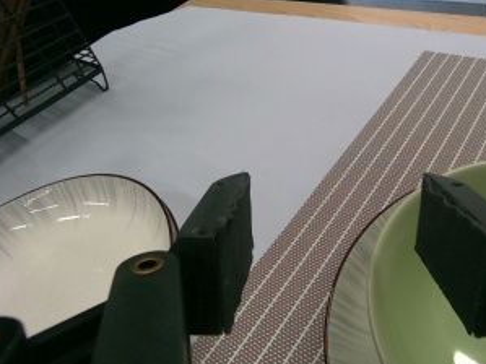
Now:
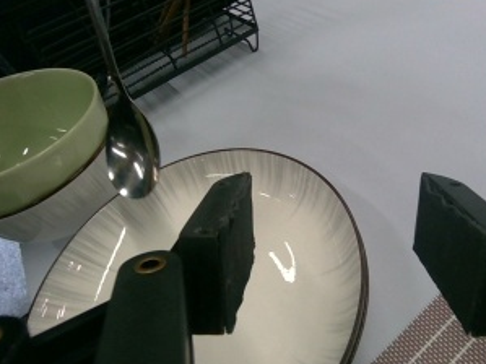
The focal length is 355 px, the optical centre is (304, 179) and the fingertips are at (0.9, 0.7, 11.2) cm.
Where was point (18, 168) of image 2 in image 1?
out of view
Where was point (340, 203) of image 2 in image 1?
[162, 211]
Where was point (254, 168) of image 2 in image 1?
[89, 191]
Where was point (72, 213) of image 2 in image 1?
out of view
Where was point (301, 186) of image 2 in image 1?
[132, 199]
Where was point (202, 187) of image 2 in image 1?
[41, 220]
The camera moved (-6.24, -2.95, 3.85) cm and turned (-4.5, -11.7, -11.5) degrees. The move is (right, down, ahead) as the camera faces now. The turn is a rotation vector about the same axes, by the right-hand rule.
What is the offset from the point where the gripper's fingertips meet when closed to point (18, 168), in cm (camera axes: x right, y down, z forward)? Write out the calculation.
Same point in image 1: out of view, so can't triangulate
Estimated depth ≈ 19.2 cm
Right of the camera ≈ -15.7 cm
Down from the camera ≈ -0.6 cm
From the fingertips = (right, down, depth) - fingertips = (-15.7, -0.6, 19.2) - (0.9, 0.7, 11.2) = (-16.6, -1.3, 8.0) cm
If I closed now, would that point be between the fingertips? no
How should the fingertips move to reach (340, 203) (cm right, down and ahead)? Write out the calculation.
Same point in image 1: (162, 211)
Lens distortion: small
Corrected for the turn = (162, 211) rotated by (4.5, 11.7, 11.5) degrees = (240, 162)
Disparity in x = 240 - 340 = -100 px
Pixels from centre = 240 - 304 = -64 px
Depth = (focal length * move right - pixels from centre * move ahead) / disparity = (355 * (-6.24) - (-64) * 3.85) / (-100) = (-2215.2 - (-246.4)) / (-100) = -1968.8 / (-100) = 19.7 cm
Right of the camera = (x - centre x) * depth / focal length = (340 - 304) * 19.7 / 355 = 2.0 cm
Down from the camera = (y - centre y) * depth / focal length = (203 - 179) * 19.7 / 355 = 1.3 cm
From the fingertips = (right, down, depth) - fingertips = (2.0, 1.3, 19.7) - (0.9, 0.7, 11.2) = (1.1, 0.6, 8.5) cm
If I closed now, would that point be between the fingertips? no
